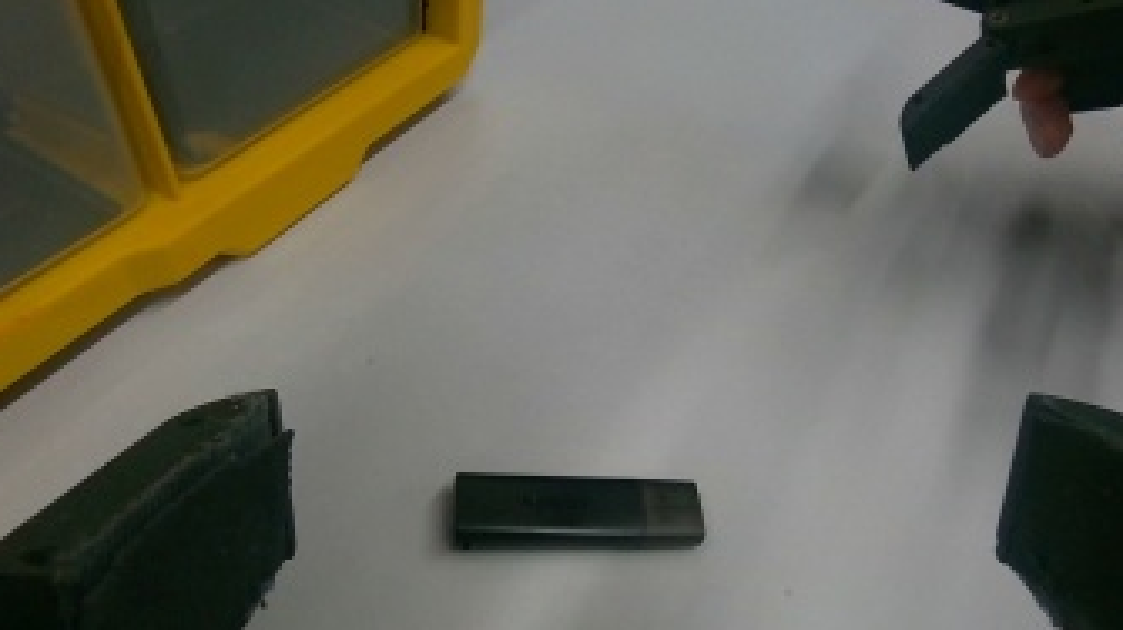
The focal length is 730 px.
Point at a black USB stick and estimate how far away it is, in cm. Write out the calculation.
Pixel: (517, 511)
Edge pixels: (454, 511), (698, 511)
Span in pixels = 698 − 454 = 244 px
Physical span ≈ 6.1 cm
Distance from the camera = focal length × physical span ÷ span in pixels = 730 × 6.1 ÷ 244 = 18.2 cm
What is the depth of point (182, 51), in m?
0.179
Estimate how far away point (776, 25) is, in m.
0.373
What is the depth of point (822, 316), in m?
0.247
